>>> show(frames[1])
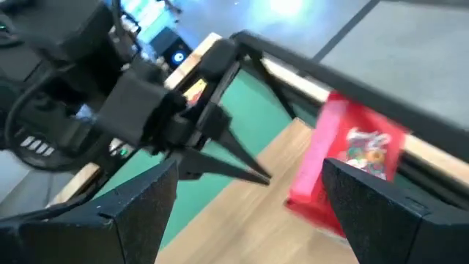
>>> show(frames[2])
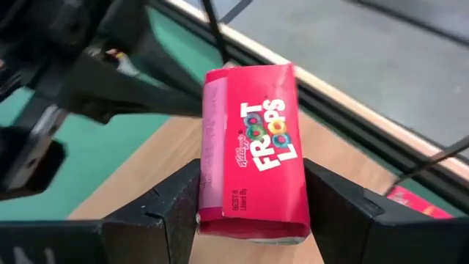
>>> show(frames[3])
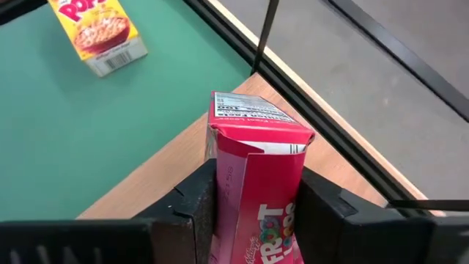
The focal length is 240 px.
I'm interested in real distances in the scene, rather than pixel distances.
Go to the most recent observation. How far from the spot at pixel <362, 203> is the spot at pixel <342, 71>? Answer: 56.1 in
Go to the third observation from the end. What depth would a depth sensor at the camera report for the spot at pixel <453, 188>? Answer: 7.9 in
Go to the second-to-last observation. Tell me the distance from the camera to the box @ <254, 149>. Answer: 3.6 in
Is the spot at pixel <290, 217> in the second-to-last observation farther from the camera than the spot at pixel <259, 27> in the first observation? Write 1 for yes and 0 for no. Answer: 0
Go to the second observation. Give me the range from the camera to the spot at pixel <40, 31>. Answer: 4.4 in
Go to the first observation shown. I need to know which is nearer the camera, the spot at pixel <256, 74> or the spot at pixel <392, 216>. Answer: The spot at pixel <392, 216>
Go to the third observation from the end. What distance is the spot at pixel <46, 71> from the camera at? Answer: 8.5 in
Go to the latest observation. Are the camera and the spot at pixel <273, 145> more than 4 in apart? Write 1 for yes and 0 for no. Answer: 0
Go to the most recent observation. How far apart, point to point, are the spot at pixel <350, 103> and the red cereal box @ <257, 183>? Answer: 53.1 in
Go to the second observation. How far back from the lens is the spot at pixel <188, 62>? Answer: 13.4 in
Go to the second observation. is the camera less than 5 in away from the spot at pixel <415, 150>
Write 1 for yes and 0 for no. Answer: 0
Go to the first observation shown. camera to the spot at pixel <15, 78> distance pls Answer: 9.5 in
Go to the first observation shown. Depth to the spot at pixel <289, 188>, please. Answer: 10.1 in
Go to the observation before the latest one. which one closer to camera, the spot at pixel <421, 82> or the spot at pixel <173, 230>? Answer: The spot at pixel <173, 230>
